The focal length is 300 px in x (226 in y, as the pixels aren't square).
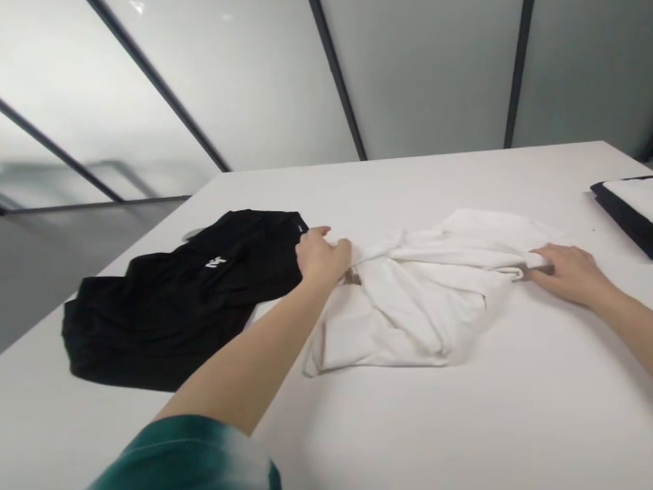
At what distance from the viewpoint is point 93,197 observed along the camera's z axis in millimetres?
3190

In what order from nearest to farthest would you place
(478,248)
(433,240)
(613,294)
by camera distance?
1. (613,294)
2. (478,248)
3. (433,240)

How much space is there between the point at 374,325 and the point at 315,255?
15.2cm

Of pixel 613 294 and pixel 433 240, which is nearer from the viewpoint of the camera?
pixel 613 294

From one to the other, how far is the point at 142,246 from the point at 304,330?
1.843 ft

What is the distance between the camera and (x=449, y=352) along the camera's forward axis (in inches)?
13.28

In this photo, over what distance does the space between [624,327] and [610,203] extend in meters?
0.350

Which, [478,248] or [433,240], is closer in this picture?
[478,248]

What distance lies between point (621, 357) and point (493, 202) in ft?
1.387

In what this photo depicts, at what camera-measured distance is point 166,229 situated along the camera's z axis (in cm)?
83.8

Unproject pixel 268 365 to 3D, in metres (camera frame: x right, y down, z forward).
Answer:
(-0.056, 0.165, 0.348)

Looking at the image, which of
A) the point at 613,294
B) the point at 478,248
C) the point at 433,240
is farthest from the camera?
the point at 433,240

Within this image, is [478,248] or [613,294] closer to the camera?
[613,294]

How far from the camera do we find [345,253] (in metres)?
0.467

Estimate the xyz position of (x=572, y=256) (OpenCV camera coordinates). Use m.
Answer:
(0.353, 0.025, 0.363)

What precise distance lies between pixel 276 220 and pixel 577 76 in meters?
1.980

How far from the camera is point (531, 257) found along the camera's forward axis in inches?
15.52

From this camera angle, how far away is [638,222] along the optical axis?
0.380 metres

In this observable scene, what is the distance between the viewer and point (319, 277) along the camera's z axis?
16.86 inches

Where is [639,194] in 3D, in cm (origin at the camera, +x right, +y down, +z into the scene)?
(55.2, -12.0, 40.6)

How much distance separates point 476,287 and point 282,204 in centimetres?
56.1

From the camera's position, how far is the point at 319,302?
1.361 feet

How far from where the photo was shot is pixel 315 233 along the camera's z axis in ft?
1.619
